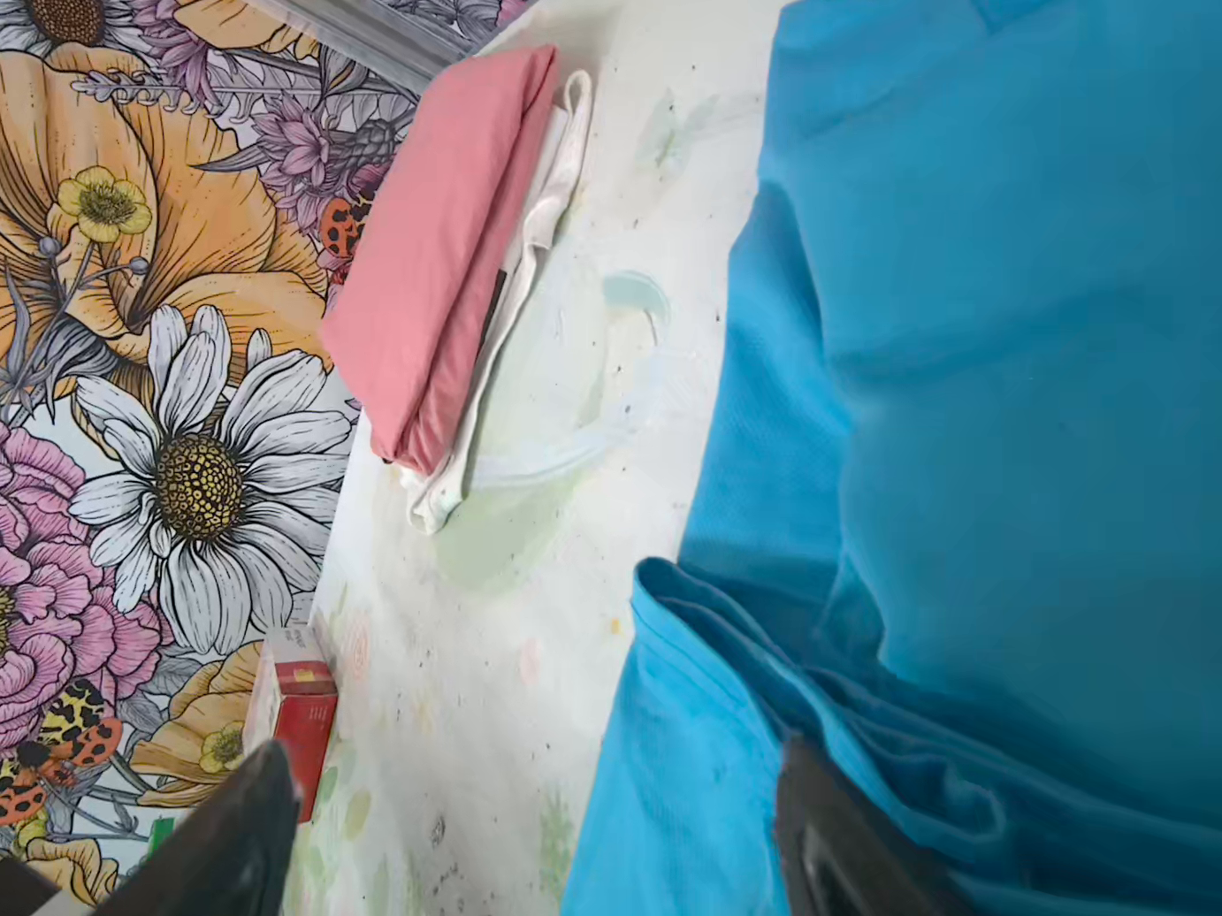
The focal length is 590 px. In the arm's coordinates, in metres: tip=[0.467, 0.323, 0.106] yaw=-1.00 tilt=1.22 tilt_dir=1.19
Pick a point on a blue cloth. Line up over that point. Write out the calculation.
Blue cloth: at (1160, 138)
Going straight down, the gripper lands at: (876, 747)
Error right in the picture ≈ 0.083 m
Error up in the picture ≈ 0.094 m
Picture right, in the arm's axes = (cos(yaw), sin(yaw)) = (cos(-1.00), sin(-1.00)) = (0.540, -0.841)
Picture up, in the arm's axes = (-sin(yaw), cos(yaw)) = (0.841, 0.540)
Move = error right × picture right + error up × picture up = 0.083 × (0.540, -0.841) + 0.094 × (0.841, 0.540) = (0.124, -0.019) m
Goal = tip + move = (0.467, 0.323) + (0.124, -0.019) = (0.591, 0.304) m
Distance to move = √(0.124² + (-0.019)²) = 0.125 m
Lined up before moving (within 0.02 m)? 0.125 ≥ 0.02, so no
